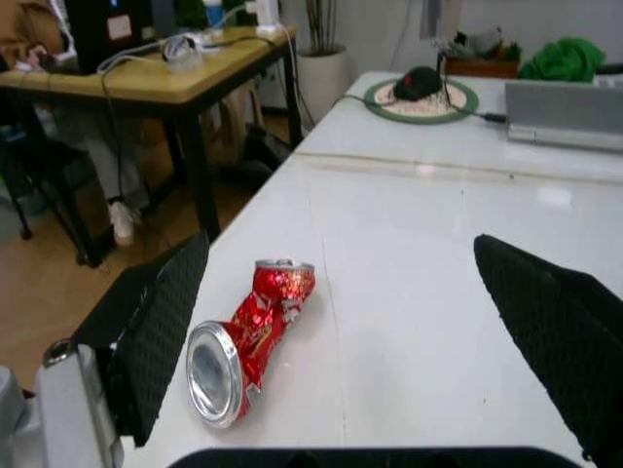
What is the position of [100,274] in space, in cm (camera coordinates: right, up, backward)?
(-106.5, -14.6, -158.0)

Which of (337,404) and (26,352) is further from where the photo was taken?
(26,352)

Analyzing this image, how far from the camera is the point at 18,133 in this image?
1.394m

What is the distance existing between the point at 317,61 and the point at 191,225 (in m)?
1.127

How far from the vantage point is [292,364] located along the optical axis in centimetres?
25.1

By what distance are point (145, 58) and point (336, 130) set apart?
1.019 metres

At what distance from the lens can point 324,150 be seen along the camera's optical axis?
0.498 meters

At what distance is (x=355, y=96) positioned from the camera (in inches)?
24.42

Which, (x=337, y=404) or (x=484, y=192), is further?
(x=484, y=192)

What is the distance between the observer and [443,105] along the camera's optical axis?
57.7cm

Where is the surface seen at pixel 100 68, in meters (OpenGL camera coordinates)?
(-0.762, 0.454, -1.128)

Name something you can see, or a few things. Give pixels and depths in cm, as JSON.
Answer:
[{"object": "can", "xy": [245, 336], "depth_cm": 23.7}]

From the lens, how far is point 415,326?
0.870 feet

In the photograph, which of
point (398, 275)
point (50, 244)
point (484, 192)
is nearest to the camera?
point (398, 275)

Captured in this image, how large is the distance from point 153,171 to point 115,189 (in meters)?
0.843

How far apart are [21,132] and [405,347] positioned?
6.037 feet

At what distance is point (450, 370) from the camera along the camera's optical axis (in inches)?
9.30

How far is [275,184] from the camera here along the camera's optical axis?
43.7 centimetres
